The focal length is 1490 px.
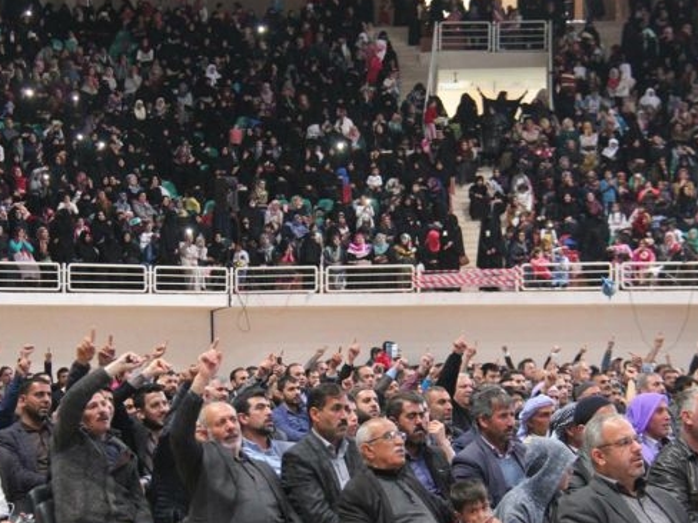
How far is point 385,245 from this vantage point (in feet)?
79.8

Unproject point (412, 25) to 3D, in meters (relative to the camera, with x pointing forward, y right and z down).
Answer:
(31.63, 1.35, -5.01)

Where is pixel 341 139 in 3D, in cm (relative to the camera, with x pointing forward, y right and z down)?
(2746, -14, -225)

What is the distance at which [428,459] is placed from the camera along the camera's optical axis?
28.5 feet

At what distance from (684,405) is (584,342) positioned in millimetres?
16164

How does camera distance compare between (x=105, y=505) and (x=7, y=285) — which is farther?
(x=7, y=285)

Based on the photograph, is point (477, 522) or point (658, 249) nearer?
point (477, 522)

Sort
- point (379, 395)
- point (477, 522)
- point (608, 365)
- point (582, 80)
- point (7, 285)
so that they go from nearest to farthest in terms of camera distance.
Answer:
point (477, 522)
point (379, 395)
point (608, 365)
point (7, 285)
point (582, 80)

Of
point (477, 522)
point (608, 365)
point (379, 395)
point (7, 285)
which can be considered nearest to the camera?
point (477, 522)

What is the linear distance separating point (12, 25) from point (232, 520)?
22.4 meters

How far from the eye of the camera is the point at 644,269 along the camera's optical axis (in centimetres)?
2364

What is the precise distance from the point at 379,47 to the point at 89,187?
8.16 metres

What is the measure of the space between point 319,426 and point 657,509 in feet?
7.07

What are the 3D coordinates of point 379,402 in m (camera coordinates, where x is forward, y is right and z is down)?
(10.95, 0.23, 1.04)

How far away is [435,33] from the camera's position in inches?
1216

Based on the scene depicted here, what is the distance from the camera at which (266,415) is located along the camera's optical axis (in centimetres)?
878

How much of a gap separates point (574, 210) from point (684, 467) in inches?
679

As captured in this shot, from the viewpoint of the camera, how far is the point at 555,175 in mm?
25898

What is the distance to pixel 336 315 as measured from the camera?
2454 cm

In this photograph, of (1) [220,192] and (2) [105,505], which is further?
(1) [220,192]

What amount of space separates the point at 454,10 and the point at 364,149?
18.3 feet

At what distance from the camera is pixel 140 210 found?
24.8 m

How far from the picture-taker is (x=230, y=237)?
974 inches
